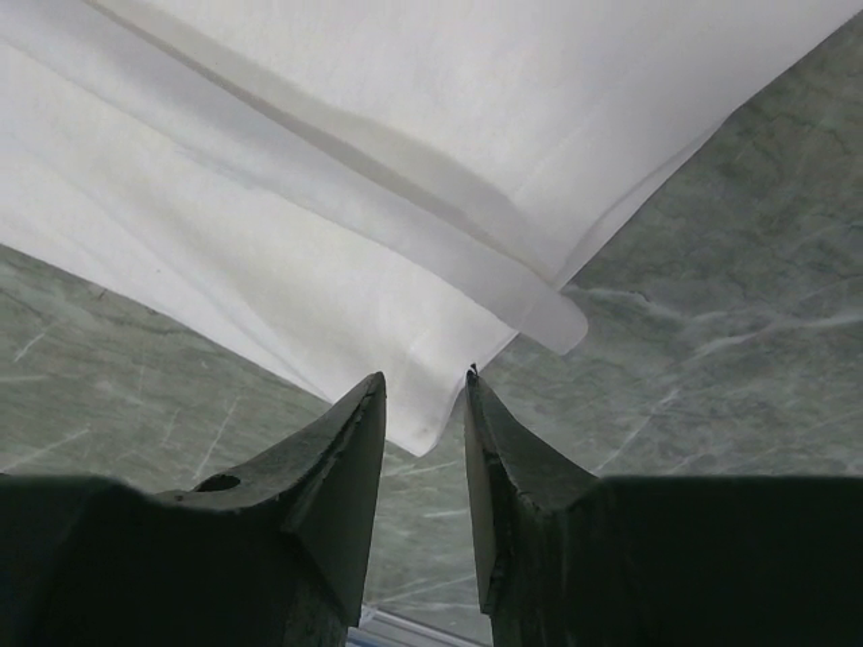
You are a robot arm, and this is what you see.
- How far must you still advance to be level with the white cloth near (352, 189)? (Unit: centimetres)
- Around 6.0 cm.
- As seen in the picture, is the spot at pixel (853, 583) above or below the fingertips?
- Below.
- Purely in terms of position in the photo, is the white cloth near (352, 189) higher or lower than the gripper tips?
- Higher.
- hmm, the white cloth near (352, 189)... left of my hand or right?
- Left.
